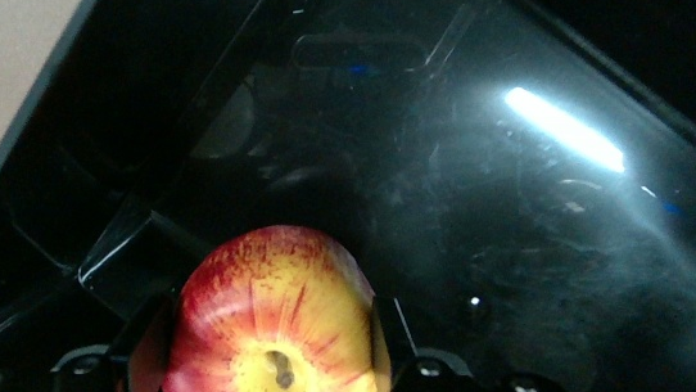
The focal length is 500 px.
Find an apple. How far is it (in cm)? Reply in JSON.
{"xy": [270, 375], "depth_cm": 14.5}
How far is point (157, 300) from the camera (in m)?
0.16
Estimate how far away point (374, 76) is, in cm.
20.1
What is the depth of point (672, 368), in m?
0.21
